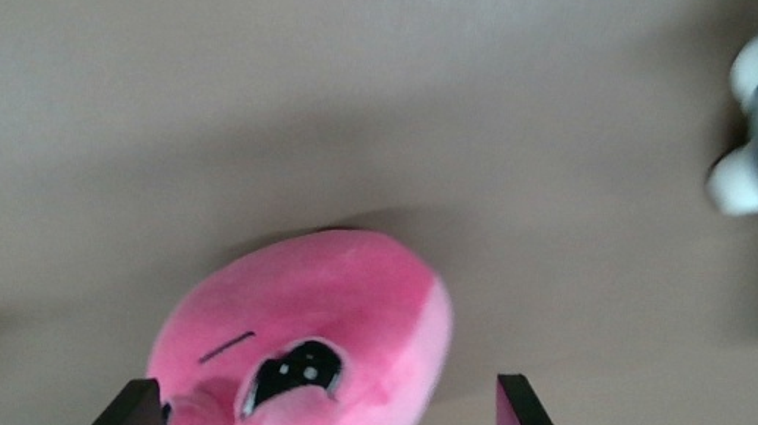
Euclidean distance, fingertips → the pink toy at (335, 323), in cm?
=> ~11.5 cm
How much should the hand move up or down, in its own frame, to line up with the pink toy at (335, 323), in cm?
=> 2.4 cm down
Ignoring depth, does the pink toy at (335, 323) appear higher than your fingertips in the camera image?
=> yes
